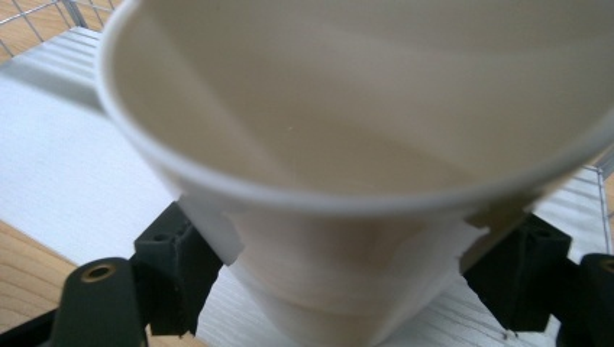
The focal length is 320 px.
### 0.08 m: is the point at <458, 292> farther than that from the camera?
yes

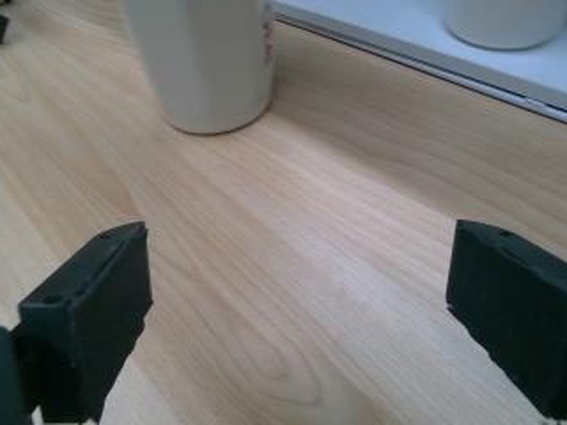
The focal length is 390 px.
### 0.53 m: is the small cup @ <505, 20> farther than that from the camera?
no

